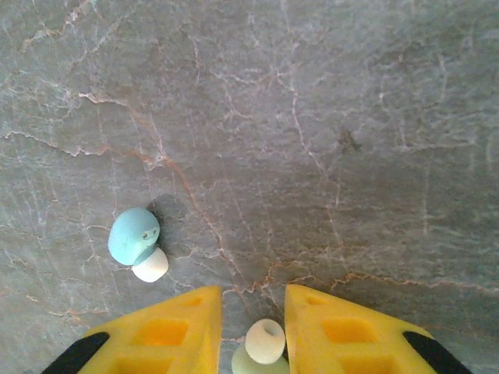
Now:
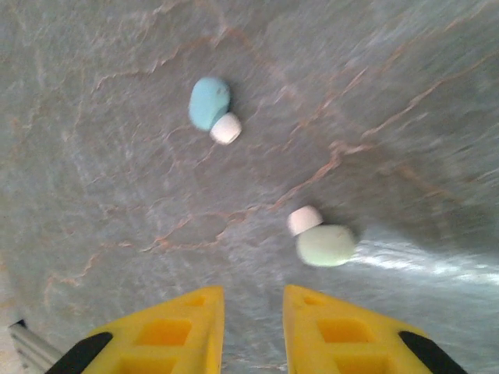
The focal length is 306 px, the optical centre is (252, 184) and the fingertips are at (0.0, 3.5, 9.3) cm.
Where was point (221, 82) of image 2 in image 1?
[151, 217]
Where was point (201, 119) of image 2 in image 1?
[122, 255]
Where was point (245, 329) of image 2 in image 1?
out of view
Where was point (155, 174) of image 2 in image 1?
[71, 254]
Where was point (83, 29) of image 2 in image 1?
out of view
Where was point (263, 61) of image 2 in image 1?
[203, 213]
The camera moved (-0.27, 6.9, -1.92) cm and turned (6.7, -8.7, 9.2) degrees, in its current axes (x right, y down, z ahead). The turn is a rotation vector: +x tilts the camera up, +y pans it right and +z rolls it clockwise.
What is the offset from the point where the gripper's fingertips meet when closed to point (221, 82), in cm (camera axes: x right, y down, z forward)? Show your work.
Match in image 1: (151, 217)
Lens distortion: small
Without the rotation = (151, 217) rotated by (-6.7, 8.7, -9.2) degrees = (208, 264)
Disparity in y = 264 - 82 = 182 px
Pixels from centre = 264 - 184 = 80 px
Depth = (focal length × move down - pixels from centre × move ahead) / disparity = (306 × 6.9 - 80 × (-1.92)) / 182 = (2111.4 - (-153.6)) / 182 = 2265 / 182 = 12.4 cm
Right of the camera = (x - centre x) × depth / focal length = (221 - 252) × 12.4 / 306 = -1.3 cm
Down from the camera = (y - centre y) × depth / focal length = (82 - 184) × 12.4 / 306 = -4.1 cm
From the fingertips = (right, down, depth) - fingertips = (-1.3, -4.1, 12.4) - (0.0, 3.5, 9.3) = (-1.3, -7.6, 3.1) cm
Is that point where the fingertips would close? no
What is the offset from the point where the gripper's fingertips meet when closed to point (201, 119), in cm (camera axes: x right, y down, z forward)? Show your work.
Match in image 1: (122, 255)
Lens distortion: small
Without the rotation = (122, 255) rotated by (-6.7, 8.7, -9.2) degrees = (185, 306)
Disparity in y = 306 - 119 = 187 px
Pixels from centre = 306 - 184 = 122 px
Depth = (focal length × move down - pixels from centre × move ahead) / disparity = (306 × 6.9 - 122 × (-1.92)) / 187 = (2111.4 - (-234.24)) / 187 = 2345.64 / 187 = 12.5 cm
Right of the camera = (x - centre x) × depth / focal length = (201 - 252) × 12.5 / 306 = -2.1 cm
Down from the camera = (y - centre y) × depth / focal length = (119 - 184) × 12.5 / 306 = -2.7 cm
From the fingertips = (right, down, depth) - fingertips = (-2.1, -2.7, 12.5) - (0.0, 3.5, 9.3) = (-2.1, -6.2, 3.2) cm
Is that point where the fingertips would close? no
